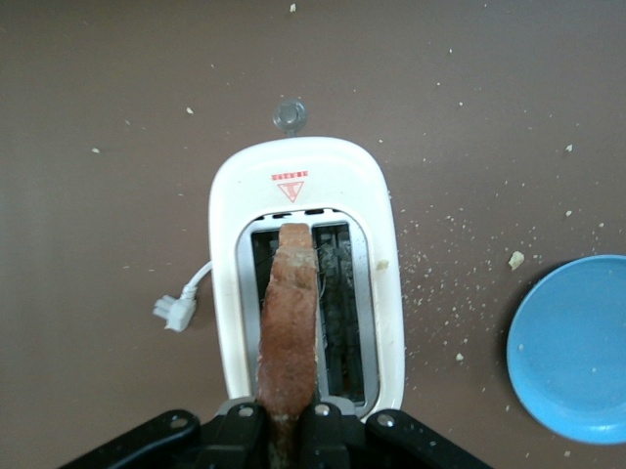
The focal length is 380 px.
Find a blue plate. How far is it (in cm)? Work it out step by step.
Pixel: (565, 346)
Edges: (566, 265), (566, 436)
Size in pixels = 436 - 265 = 171 px
Real size ≈ 18.1 cm
Depth = focal length * real size / size in pixels = 380 * 18.1 / 171 = 40.2 cm
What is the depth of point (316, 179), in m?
0.251
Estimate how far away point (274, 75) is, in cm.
40.7
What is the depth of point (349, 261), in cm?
26.3
